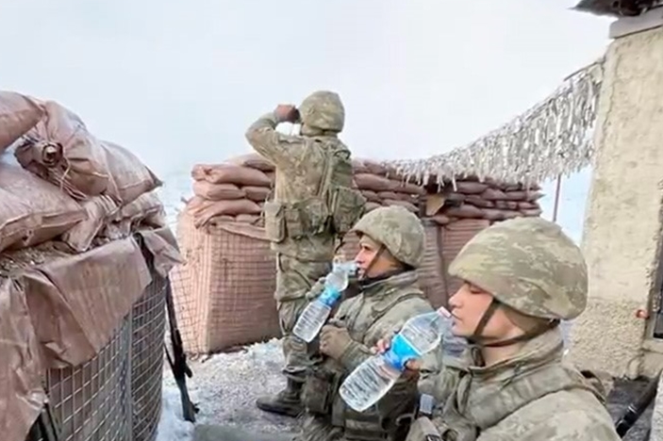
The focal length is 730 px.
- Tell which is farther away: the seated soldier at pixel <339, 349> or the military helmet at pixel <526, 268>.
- The seated soldier
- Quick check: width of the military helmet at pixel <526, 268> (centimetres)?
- 24.8 cm
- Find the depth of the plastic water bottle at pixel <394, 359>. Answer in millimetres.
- 1603 mm
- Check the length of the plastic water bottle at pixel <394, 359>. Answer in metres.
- 0.315 m
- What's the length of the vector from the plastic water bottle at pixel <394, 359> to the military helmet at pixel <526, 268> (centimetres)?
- 34.7 cm
